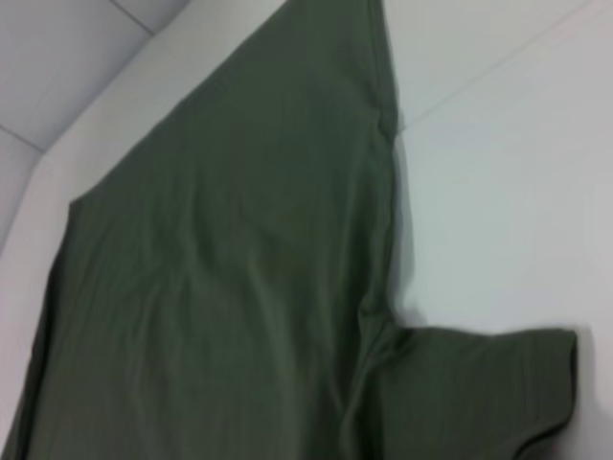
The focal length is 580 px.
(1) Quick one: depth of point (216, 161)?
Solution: about 55.1 cm
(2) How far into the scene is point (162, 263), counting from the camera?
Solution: about 52.8 cm
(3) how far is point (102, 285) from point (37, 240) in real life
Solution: about 34.6 cm
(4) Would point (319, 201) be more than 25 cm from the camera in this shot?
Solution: yes
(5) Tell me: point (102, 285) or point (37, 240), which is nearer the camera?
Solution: point (102, 285)
